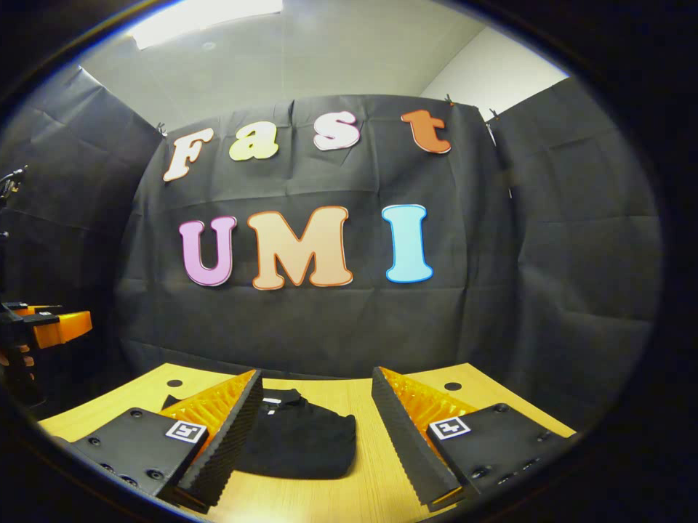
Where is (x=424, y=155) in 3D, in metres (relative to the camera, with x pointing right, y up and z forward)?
(0.316, 0.481, 0.846)

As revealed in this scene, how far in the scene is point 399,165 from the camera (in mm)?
843

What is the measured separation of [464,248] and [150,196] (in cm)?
139.1

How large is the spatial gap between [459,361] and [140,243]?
4.811ft

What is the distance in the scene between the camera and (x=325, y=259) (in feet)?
2.67

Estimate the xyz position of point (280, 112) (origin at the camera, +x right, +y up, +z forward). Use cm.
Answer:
(-28.3, 81.6, 90.4)

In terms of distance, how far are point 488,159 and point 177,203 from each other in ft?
4.54

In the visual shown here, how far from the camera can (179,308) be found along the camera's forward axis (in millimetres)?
797

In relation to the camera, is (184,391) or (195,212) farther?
(195,212)

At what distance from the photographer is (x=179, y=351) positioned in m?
0.78

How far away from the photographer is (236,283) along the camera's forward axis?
0.81 meters

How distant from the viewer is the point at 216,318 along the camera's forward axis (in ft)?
2.62

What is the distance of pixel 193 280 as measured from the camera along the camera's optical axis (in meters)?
0.81

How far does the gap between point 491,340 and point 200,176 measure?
55.60 inches

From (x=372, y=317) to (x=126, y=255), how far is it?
3.877ft

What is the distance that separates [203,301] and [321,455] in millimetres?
777

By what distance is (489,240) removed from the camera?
788 mm

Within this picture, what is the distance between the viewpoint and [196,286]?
80.4cm

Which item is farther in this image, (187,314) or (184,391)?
(187,314)

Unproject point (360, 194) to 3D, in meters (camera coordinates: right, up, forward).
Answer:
(0.047, 0.275, 0.834)

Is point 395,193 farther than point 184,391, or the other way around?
point 395,193
